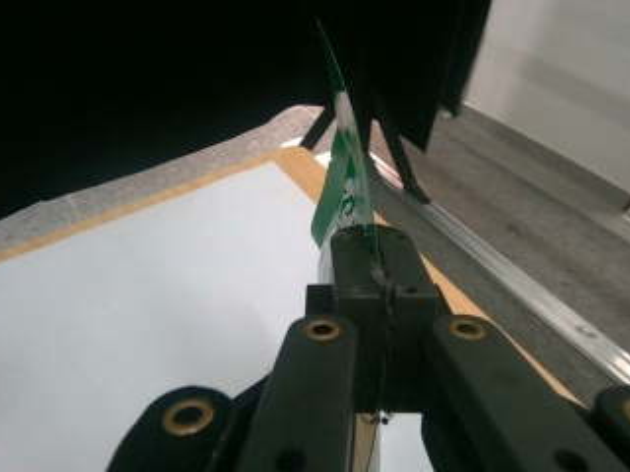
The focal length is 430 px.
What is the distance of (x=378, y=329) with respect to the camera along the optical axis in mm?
82

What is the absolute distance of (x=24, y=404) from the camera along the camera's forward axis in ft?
1.158

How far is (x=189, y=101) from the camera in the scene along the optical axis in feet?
3.988

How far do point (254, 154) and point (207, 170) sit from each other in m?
0.193

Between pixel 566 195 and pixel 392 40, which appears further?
pixel 566 195

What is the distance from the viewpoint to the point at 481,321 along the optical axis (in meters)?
0.073

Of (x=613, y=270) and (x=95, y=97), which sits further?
(x=613, y=270)

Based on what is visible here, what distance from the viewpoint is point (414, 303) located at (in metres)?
0.080

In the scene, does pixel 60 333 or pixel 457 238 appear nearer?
pixel 60 333

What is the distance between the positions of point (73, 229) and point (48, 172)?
2.479 feet

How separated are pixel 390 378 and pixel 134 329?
370 mm

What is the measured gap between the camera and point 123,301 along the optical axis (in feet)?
1.380

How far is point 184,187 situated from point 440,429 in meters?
0.515

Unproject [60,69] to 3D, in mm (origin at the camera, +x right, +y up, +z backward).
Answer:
(-567, 371, -967)

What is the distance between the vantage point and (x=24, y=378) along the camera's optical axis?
36.8cm

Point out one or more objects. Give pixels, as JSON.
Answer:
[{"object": "packet", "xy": [341, 177]}]

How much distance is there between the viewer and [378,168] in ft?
5.215

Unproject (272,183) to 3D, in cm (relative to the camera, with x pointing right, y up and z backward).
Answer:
(-5.3, 6.5, -53.9)
